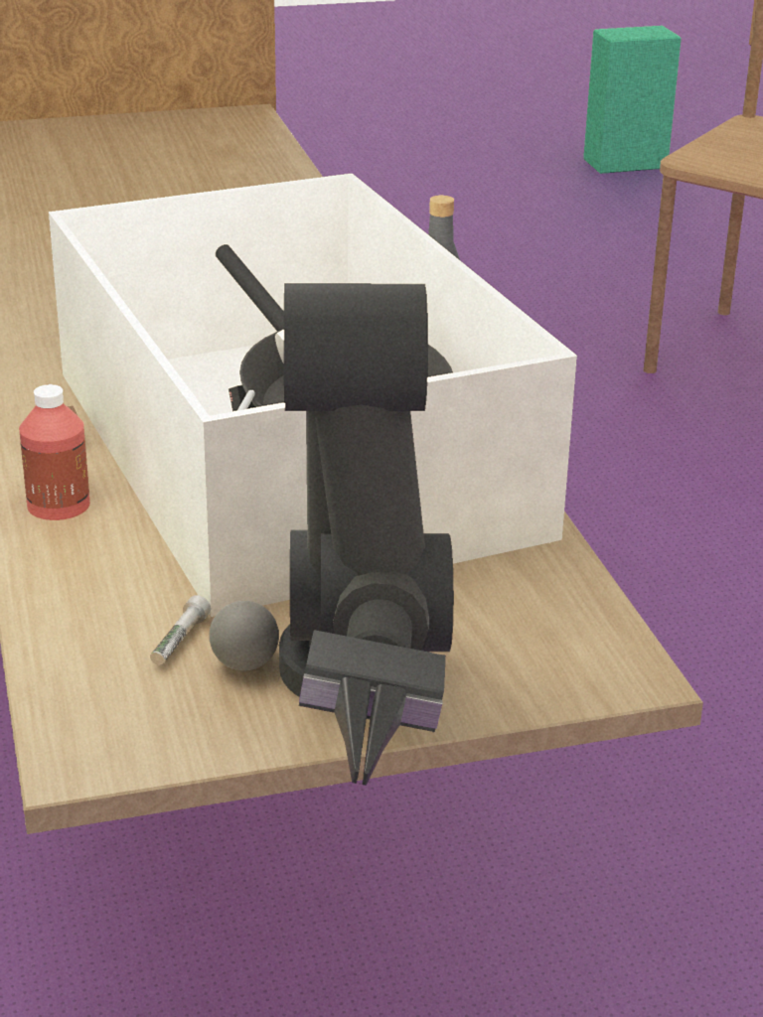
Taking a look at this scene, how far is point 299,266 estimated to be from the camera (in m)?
2.234

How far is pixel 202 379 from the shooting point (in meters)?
2.169

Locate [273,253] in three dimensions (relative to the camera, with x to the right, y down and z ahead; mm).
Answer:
(-140, -331, 2210)

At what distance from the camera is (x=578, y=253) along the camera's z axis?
13.763ft

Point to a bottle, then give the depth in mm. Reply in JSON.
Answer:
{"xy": [54, 458], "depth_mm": 1828}

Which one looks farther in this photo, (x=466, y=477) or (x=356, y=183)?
(x=356, y=183)

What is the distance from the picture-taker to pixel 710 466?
3256 mm

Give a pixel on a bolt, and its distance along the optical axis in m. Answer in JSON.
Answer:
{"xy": [181, 628], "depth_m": 1.656}

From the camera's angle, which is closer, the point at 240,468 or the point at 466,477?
the point at 240,468

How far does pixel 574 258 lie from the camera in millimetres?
4166

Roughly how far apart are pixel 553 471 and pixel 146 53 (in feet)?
5.391

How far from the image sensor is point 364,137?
16.273 feet

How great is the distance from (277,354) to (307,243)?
0.319 m

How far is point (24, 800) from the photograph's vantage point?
57.44 inches

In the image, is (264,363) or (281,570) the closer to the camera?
(281,570)

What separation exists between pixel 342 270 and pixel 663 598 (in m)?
0.917

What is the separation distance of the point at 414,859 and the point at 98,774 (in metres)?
0.880

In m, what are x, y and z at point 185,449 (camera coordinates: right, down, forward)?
(-0.194, -0.058, 1.677)

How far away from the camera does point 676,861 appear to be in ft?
7.511
